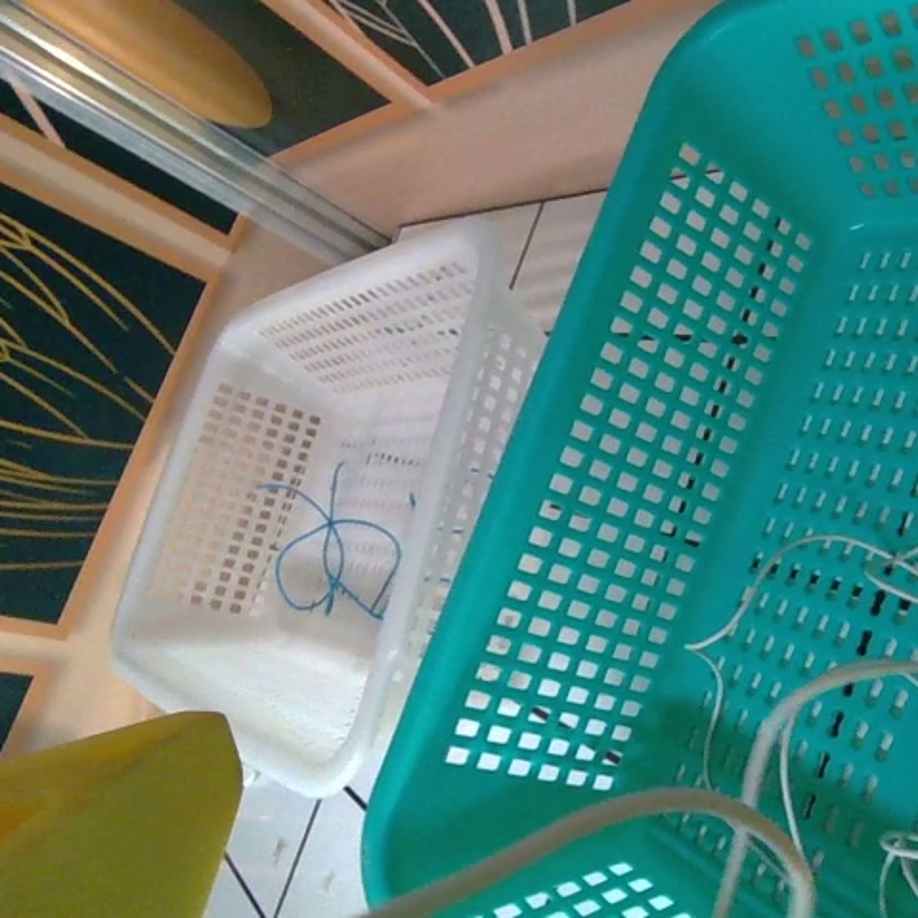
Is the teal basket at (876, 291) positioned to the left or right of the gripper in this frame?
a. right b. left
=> a
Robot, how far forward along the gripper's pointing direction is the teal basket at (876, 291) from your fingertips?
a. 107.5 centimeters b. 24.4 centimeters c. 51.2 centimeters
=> b
